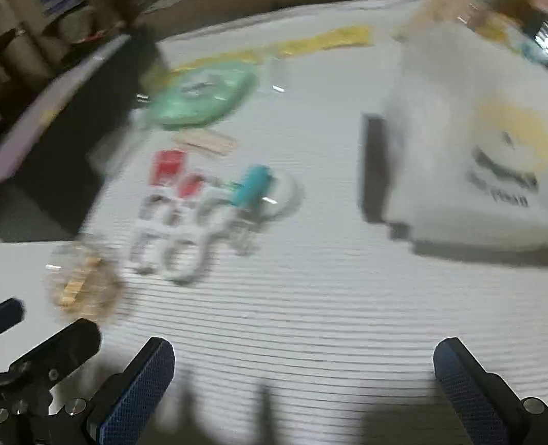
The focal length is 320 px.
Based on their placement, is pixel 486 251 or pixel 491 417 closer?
pixel 491 417

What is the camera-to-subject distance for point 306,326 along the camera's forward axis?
0.589 feet

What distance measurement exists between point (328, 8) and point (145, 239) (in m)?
0.487

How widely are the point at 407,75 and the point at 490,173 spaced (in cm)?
9.0

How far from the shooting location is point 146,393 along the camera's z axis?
0.082m

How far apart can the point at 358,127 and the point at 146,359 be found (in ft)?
0.814

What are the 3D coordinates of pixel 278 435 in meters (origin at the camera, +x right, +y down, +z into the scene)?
(0.000, 0.117, 0.145)

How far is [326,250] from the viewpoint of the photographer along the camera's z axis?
0.205 m

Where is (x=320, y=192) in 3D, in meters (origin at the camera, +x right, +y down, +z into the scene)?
(0.035, -0.023, 0.234)

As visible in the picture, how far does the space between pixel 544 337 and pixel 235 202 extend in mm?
218

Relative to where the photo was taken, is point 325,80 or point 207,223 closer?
point 207,223

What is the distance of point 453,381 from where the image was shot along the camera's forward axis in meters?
0.082

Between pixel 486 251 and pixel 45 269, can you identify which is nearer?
pixel 486 251

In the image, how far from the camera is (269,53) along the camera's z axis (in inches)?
15.93

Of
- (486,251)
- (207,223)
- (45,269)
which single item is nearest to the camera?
(486,251)

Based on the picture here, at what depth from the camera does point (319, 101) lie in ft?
0.998

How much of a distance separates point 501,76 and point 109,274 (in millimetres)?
330

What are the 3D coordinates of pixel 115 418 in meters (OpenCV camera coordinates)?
(-0.043, 0.050, 0.063)

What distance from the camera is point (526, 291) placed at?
145 millimetres

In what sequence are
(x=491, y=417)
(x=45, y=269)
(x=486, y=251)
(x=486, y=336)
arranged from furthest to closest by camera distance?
1. (x=45, y=269)
2. (x=486, y=251)
3. (x=486, y=336)
4. (x=491, y=417)

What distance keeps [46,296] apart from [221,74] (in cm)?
31.5

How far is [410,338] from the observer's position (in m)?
0.157

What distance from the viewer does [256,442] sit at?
0.146 metres
